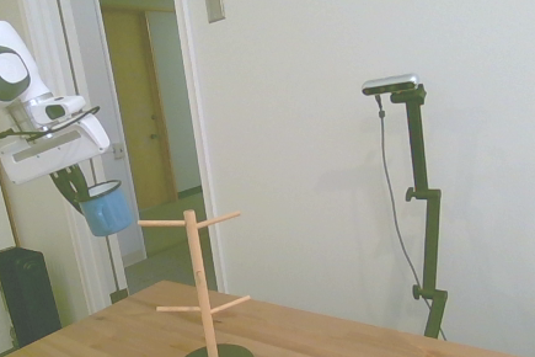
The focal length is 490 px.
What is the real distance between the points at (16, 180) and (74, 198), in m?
0.11
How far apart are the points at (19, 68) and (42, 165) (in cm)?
17.7
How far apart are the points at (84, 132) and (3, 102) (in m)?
0.13
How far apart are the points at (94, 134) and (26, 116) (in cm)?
11.0
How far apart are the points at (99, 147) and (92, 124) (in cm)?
3.8
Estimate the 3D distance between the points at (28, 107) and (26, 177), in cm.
13.9
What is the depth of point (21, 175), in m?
0.88
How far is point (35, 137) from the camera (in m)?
0.83
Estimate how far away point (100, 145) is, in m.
0.83
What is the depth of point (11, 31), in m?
0.78
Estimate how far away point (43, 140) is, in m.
0.84
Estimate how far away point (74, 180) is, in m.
0.88
